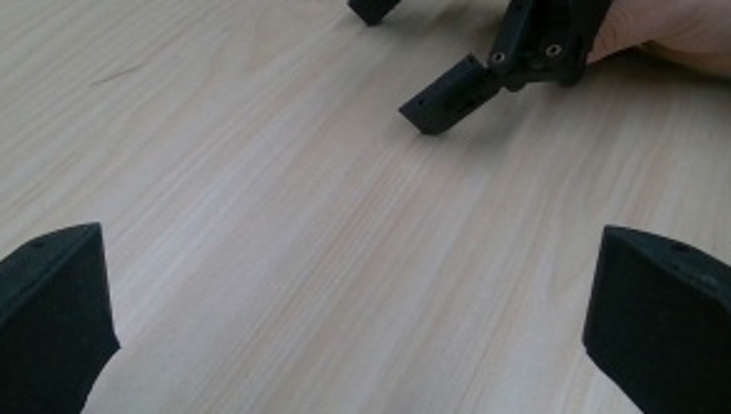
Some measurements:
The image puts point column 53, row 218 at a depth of 8.4 in.
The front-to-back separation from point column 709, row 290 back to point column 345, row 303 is 5.2 in.
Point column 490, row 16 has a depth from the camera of 13.5 in.
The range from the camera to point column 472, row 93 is 9.6 in.
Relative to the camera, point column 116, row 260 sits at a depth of 8.0 in.
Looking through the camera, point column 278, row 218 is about 9.0 in away.
